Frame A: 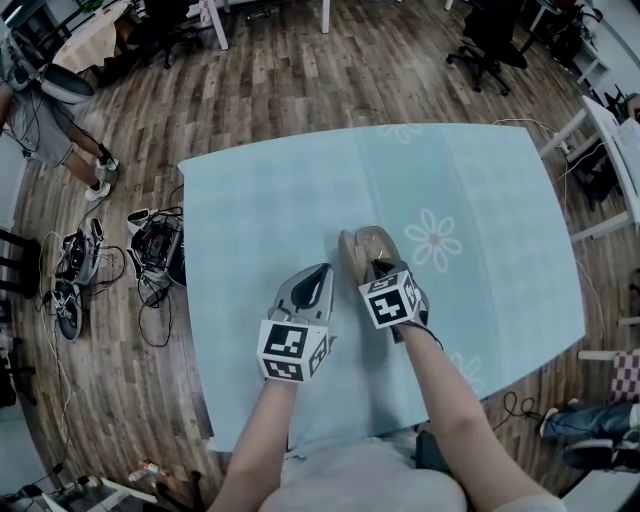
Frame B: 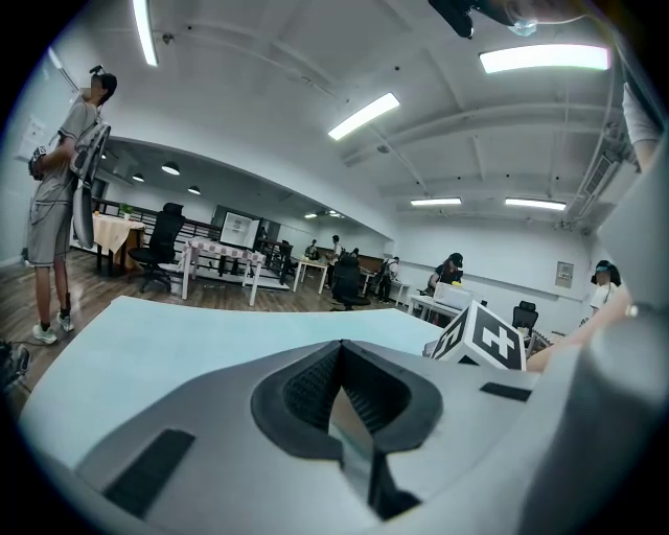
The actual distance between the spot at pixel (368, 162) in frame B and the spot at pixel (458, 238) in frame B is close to 3.16 m.
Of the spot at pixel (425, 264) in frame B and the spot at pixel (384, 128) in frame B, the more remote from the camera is the spot at pixel (425, 264) in frame B.
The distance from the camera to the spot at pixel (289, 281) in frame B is 4.08 m.
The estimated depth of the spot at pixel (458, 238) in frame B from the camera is 3.72 m.
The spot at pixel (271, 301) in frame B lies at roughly 2.41 m from the camera.
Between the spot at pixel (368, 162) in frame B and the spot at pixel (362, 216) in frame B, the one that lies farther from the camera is the spot at pixel (362, 216) in frame B.
